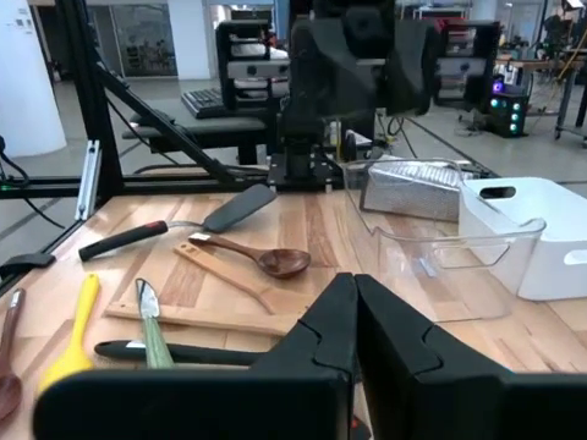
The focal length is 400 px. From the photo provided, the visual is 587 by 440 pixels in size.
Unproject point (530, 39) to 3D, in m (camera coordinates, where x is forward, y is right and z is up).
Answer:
(4.236, 2.625, 2.002)

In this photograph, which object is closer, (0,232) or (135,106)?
(135,106)

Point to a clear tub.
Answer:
(451, 249)

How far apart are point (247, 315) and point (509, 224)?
30.8 cm

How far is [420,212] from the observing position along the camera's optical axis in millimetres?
641

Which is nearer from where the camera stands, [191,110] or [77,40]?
[77,40]

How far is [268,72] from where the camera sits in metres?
0.272

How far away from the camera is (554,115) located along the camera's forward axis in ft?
15.679

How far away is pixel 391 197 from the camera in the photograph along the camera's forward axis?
648 millimetres

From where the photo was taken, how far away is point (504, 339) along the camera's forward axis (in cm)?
38.0

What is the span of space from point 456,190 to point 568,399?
61.9 centimetres

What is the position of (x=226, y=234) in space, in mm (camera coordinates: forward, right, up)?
(618, -101, -22)

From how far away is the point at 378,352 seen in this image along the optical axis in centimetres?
7.5

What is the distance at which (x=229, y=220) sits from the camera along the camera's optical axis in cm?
62.3

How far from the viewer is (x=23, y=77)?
3609 millimetres

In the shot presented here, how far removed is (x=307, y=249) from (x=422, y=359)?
1.657ft

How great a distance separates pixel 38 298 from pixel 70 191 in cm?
37.0

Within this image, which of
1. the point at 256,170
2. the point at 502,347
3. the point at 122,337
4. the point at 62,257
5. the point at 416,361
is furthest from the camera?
the point at 256,170
